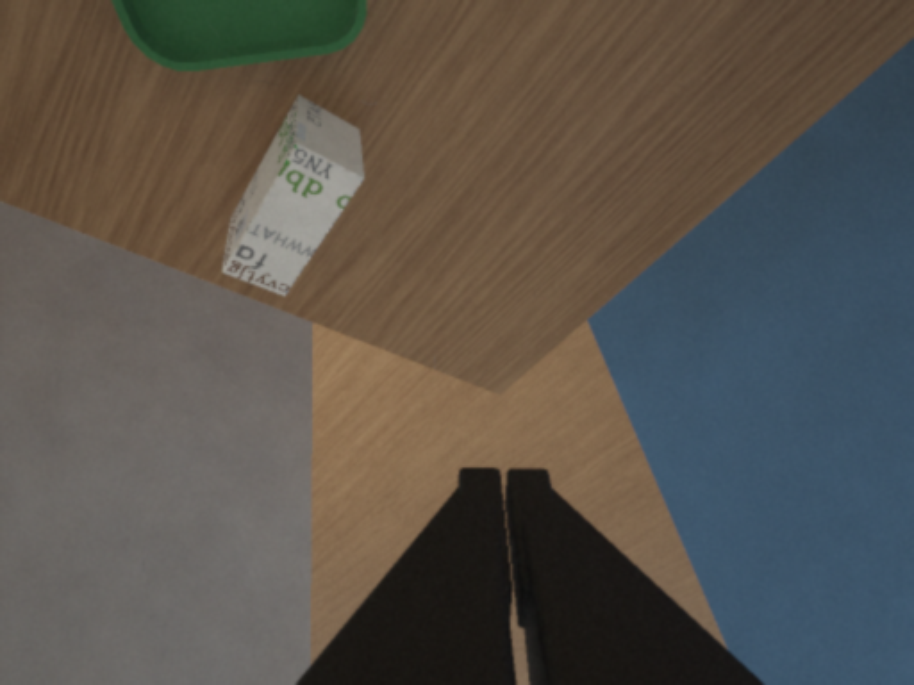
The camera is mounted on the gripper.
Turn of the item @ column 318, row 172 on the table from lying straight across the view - 53°
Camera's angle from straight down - 48°
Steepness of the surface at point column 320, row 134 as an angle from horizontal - 90°
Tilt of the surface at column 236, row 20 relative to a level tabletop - 0°
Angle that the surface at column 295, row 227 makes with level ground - 0°
